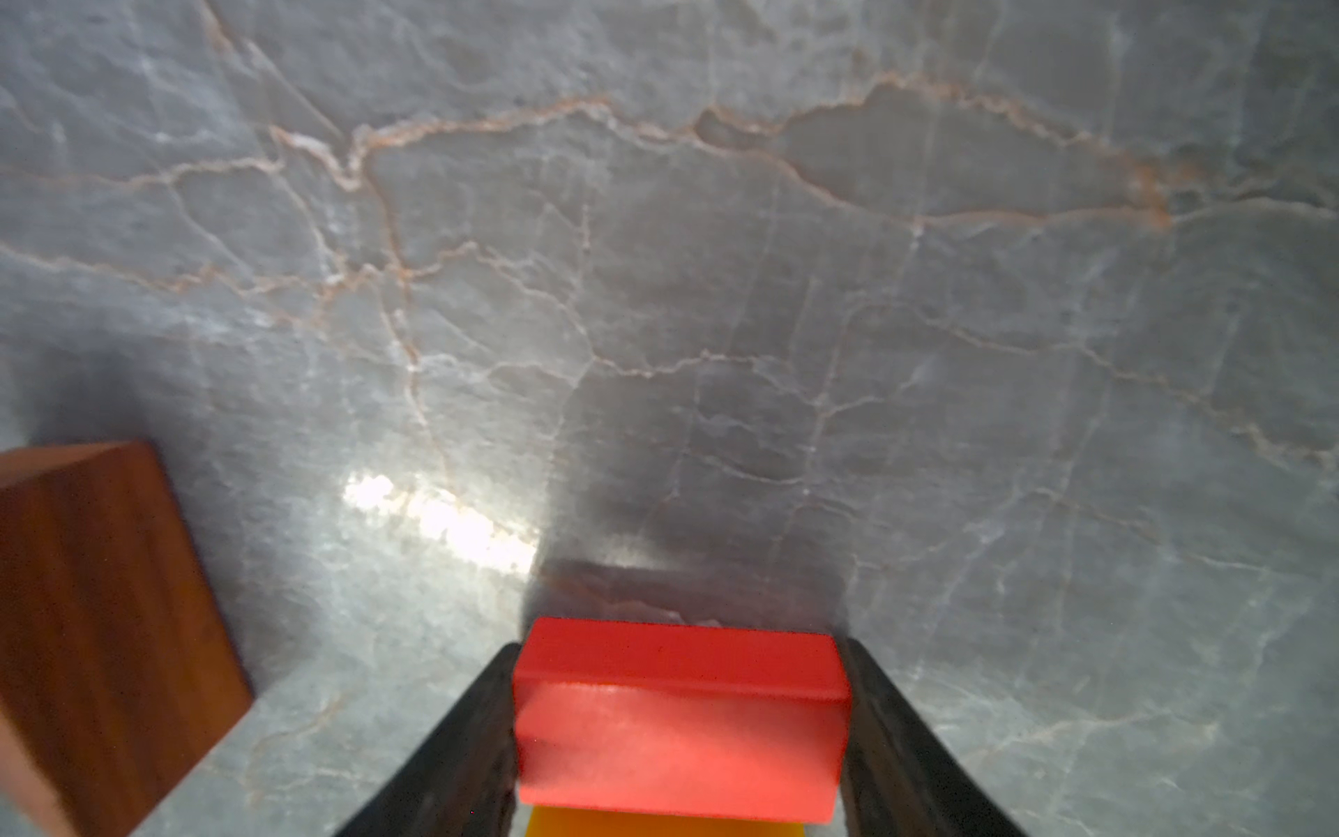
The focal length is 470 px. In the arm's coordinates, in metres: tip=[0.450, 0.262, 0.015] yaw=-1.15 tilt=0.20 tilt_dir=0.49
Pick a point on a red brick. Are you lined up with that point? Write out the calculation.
Red brick: pixel (681, 741)
Going straight down, the gripper lands at: (672, 678)
Gap right in the picture: about 0.001 m
Gap up in the picture: about 0.001 m
Picture right, in the arm's axes = (cos(yaw), sin(yaw)) = (cos(-1.15), sin(-1.15)) = (0.408, -0.913)
Picture up, in the arm's axes = (-sin(yaw), cos(yaw)) = (0.913, 0.408)
Move = gap right * picture right + gap up * picture up = 0.001 * (0.408, -0.913) + 0.001 * (0.913, 0.408) = (0.001, -0.001) m
New position = tip + move = (0.450, 0.262) + (0.001, -0.001) = (0.451, 0.261) m
Distance to move = sqrt(0.001^2 + (-0.001)^2) = 0.001 m
Lined up (within 0.02 m)? 0.001 < 0.02, so yes
